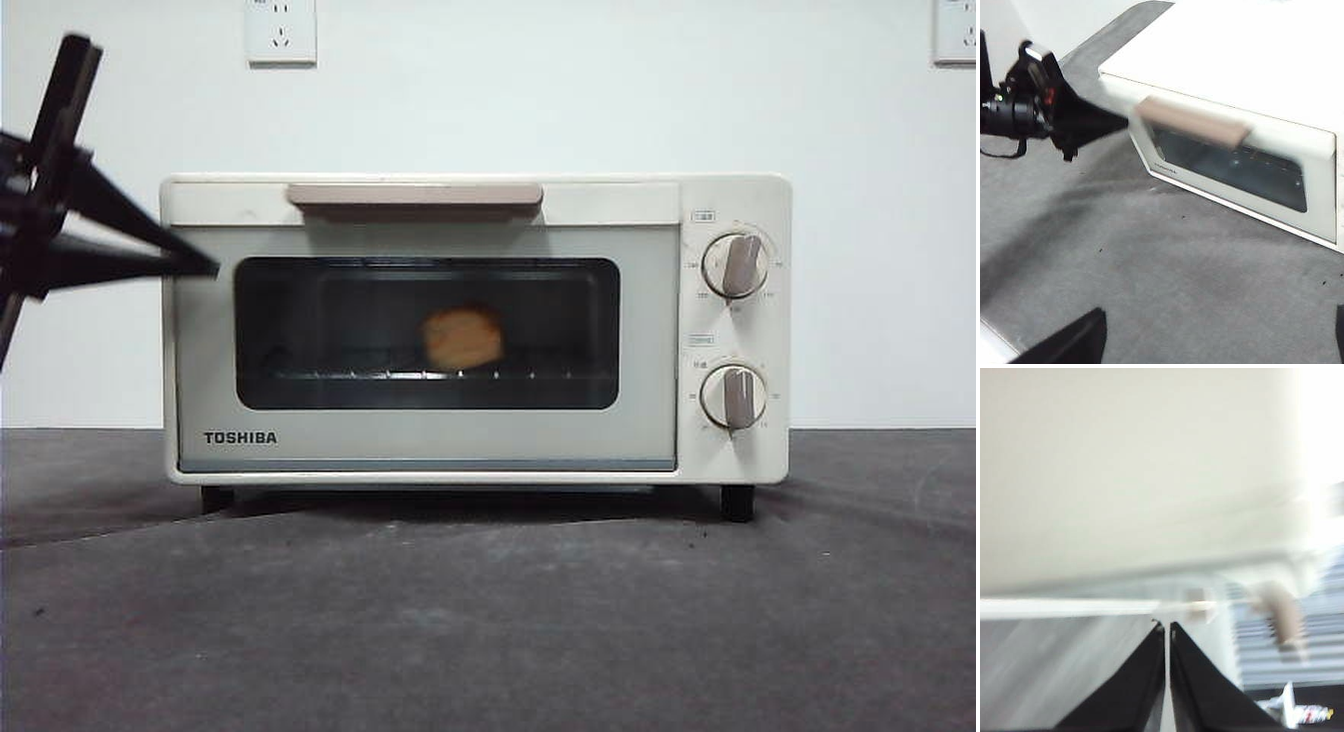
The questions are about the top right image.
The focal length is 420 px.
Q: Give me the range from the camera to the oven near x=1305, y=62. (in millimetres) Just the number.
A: 407
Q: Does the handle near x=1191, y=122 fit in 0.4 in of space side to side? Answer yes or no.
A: no
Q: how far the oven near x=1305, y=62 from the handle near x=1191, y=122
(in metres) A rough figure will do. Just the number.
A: 0.12
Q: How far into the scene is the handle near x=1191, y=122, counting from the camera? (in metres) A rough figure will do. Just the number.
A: 0.42
